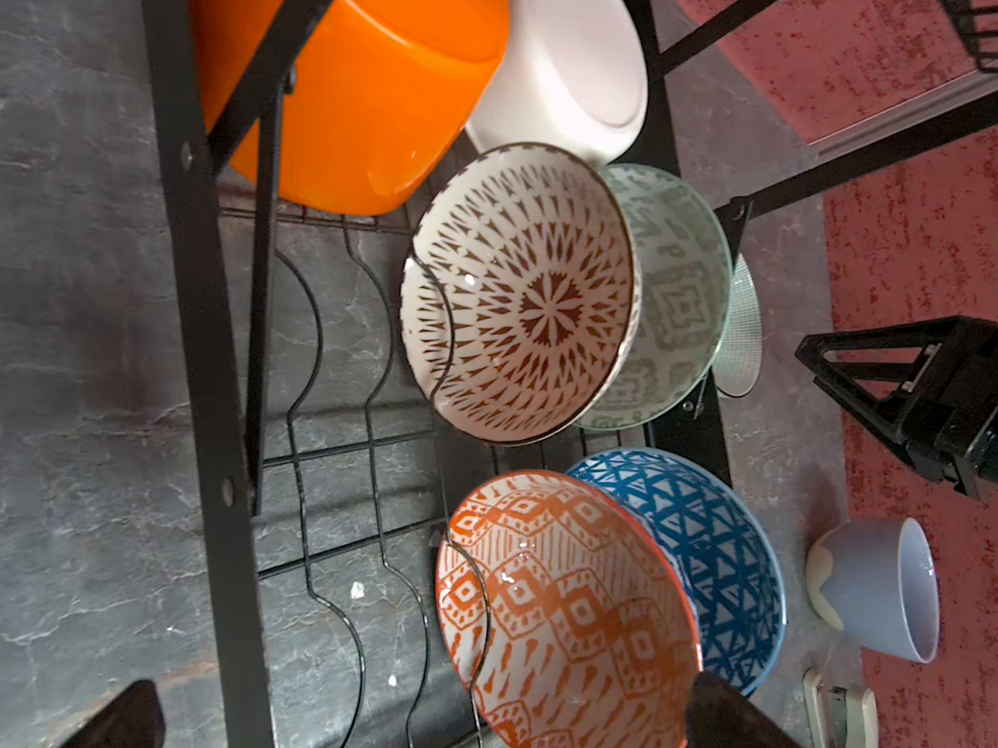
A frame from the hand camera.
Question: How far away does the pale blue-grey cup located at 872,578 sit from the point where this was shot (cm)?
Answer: Close to 46.2 cm.

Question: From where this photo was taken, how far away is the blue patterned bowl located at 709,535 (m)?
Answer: 0.234 m or so.

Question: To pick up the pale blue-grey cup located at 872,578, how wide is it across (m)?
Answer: About 0.127 m.

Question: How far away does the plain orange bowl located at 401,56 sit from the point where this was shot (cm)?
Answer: Looks like 16.0 cm.

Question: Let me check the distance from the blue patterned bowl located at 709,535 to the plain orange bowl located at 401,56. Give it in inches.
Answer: roughly 8.5 in

